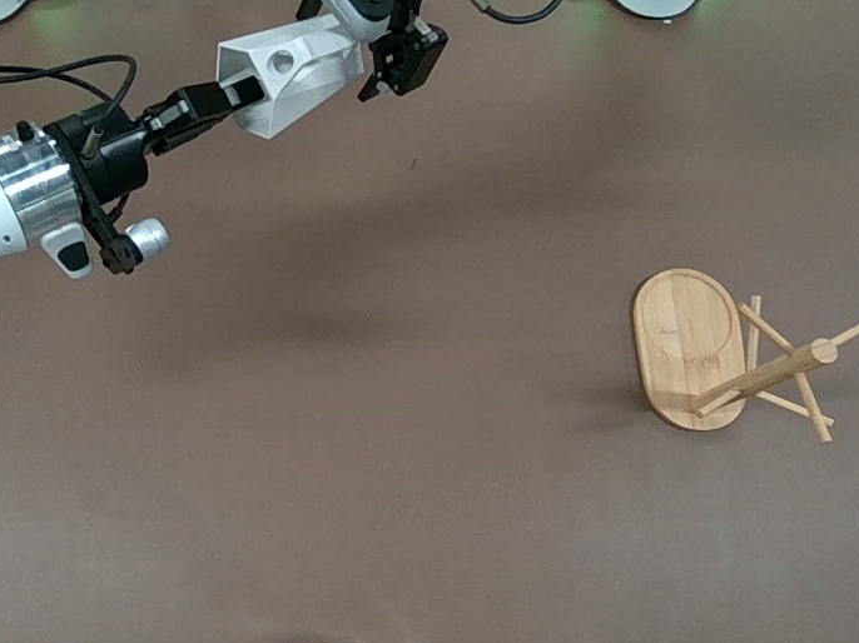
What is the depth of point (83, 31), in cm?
130.1
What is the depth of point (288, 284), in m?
1.141
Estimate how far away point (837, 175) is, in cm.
118.3
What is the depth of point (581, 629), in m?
0.974
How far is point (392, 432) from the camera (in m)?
1.064
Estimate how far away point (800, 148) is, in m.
1.200
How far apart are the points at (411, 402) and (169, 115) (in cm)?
58.2
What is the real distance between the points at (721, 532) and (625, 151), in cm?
53.7
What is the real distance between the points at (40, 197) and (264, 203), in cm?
60.4
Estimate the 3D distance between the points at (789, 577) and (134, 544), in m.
0.805
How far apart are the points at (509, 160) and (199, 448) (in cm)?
60.3
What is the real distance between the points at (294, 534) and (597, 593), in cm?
37.5
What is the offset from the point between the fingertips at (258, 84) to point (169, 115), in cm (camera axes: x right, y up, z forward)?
-6.4, -4.3, -8.0
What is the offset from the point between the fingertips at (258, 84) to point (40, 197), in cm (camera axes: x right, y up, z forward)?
-15.1, -11.0, -11.9
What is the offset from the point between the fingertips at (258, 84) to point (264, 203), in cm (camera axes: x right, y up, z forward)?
-2.2, -6.6, 46.9
